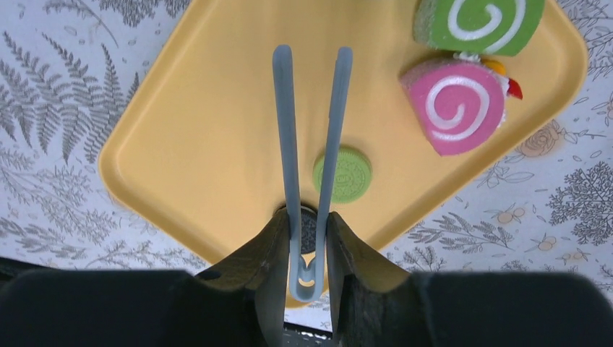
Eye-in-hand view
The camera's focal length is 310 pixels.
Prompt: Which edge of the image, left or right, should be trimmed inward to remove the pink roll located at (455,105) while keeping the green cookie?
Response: right

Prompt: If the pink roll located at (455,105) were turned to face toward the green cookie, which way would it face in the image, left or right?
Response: left

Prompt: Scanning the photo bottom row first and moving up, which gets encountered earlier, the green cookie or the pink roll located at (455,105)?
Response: the green cookie

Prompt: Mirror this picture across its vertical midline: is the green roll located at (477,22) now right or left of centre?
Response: left

